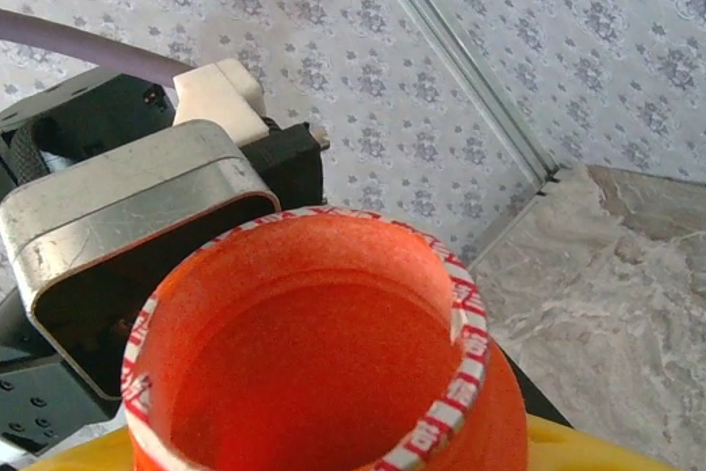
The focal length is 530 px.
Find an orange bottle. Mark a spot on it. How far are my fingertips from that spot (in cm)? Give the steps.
Where the fingertips would meet: pixel (339, 443), depth: about 9.3 cm
Orange bottle: pixel (323, 404), depth: about 9.9 cm
Ahead = object depth - fingertip depth = 9.9 - 9.3 = 0.6 cm
Right of the fingertips: about -0.3 cm
Down from the fingertips: about -0.5 cm
Total distance = sqrt(ahead^2 + right^2 + down^2) = sqrt(0.6^2 + (-0.3)^2 + (-0.5)^2) = 0.8 cm
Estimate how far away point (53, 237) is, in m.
0.079
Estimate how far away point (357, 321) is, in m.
0.089
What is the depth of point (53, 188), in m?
0.084
